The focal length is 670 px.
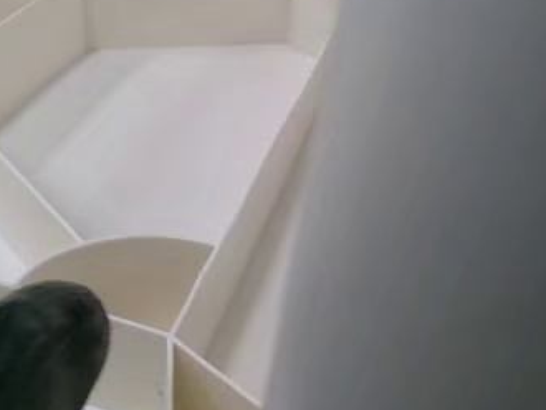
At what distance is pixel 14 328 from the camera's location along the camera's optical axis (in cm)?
7.1

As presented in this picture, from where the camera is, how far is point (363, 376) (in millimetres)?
67

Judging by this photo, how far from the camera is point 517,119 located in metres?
0.07

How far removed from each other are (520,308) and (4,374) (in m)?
0.05

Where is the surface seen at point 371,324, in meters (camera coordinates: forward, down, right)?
(0.067, 0.012, 0.010)

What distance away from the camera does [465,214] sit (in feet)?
0.24

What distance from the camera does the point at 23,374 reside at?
2.71 inches

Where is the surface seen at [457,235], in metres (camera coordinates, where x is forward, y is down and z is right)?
(0.073, 0.003, 0.020)

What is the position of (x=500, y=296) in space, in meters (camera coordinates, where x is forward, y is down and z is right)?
(0.069, 0.009, 0.023)

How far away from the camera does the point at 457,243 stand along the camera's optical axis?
7.3 centimetres

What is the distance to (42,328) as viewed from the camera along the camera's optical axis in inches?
2.94

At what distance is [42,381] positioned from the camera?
72 mm

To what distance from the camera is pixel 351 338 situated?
2.72 inches
